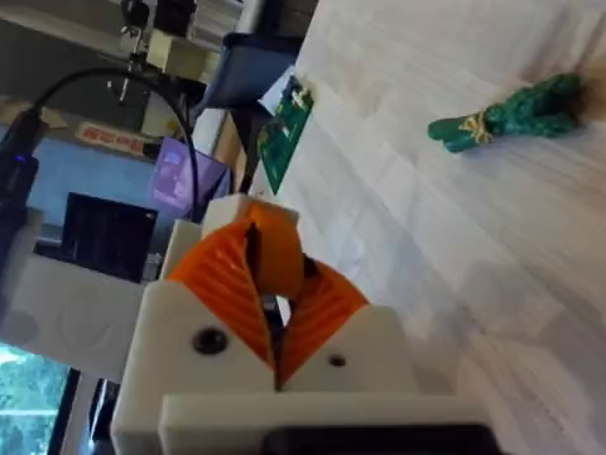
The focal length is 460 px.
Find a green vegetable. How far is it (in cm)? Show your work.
Position in the image: (510, 114)
Edges: (446, 147), (579, 97)
Apparent size = √((579 - 446)² + (147 - 97)²) = 142 px
Physical size ≈ 8.8 cm
Depth = focal length × physical size / apparent size = 460 × 8.8 / 142 = 28.5 cm
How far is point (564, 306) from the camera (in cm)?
23.5
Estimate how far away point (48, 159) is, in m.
2.996
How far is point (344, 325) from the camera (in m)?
0.156
